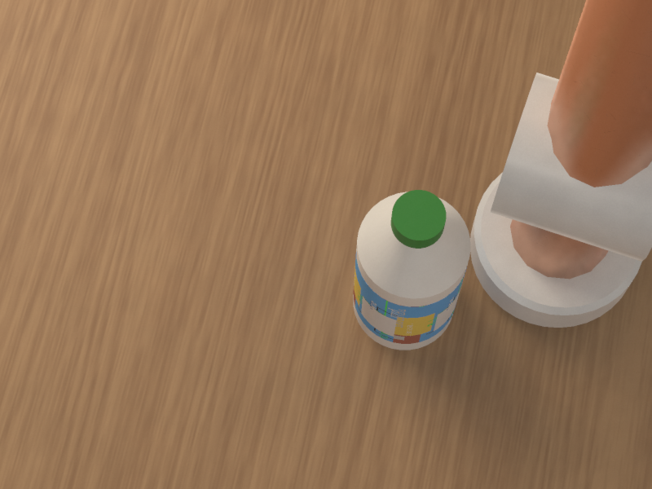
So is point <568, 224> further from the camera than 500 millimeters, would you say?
yes
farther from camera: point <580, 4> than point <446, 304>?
yes
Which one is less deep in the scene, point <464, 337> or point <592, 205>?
point <592, 205>
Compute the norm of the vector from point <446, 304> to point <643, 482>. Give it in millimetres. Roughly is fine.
174
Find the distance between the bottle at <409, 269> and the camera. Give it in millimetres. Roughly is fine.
832
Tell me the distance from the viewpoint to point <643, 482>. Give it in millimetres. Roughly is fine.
920
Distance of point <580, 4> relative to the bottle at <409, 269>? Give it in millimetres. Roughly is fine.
302
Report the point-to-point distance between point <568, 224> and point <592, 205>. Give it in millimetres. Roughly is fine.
21
